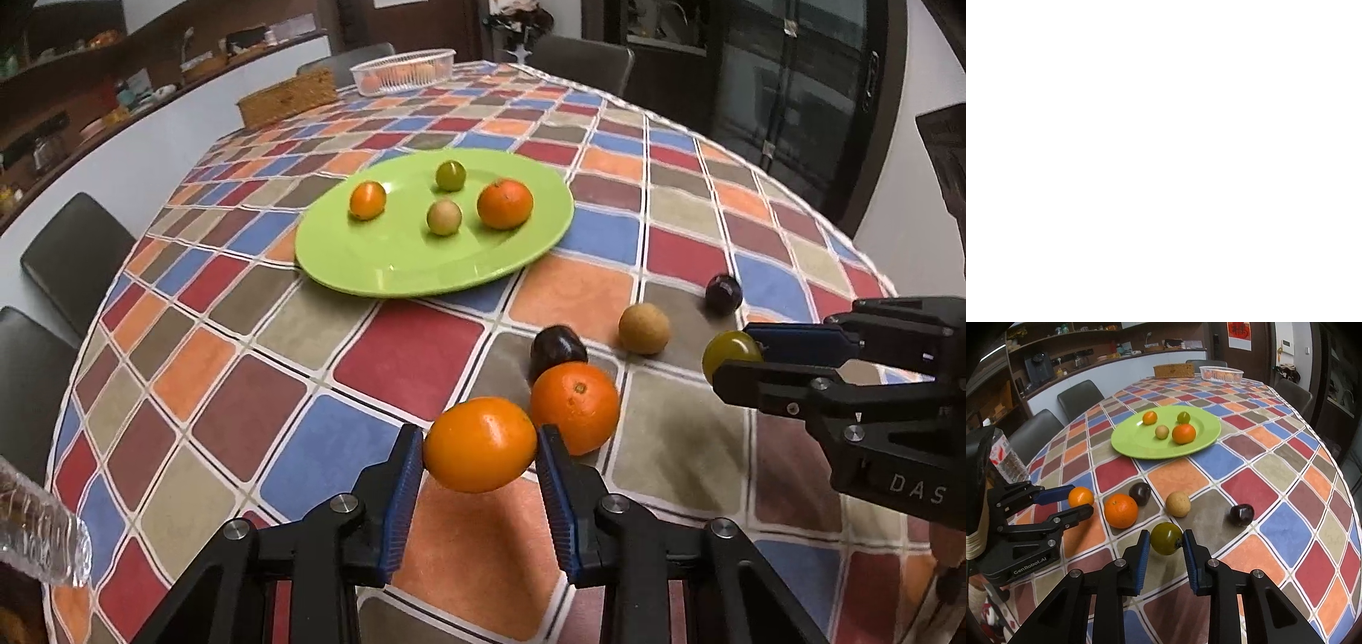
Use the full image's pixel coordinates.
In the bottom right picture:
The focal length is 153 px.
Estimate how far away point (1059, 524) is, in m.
0.107
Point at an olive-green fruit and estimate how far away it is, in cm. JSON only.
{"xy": [1165, 538], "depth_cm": 11.3}
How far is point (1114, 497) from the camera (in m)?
0.162
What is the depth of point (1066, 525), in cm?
11.7
